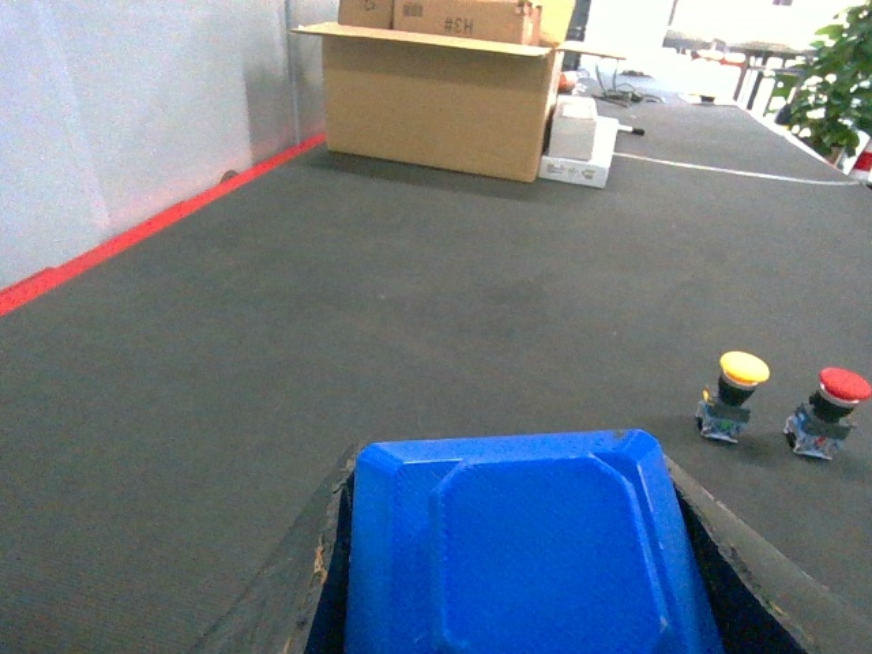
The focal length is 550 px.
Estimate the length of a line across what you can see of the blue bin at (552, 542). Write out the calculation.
Physical size ≈ 4.8 cm
Opposite edges: (352, 542), (688, 542)
Size in the image = 688 − 352 = 336 px
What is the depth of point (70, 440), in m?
0.45
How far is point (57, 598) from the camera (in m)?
0.34
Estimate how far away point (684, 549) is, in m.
0.08
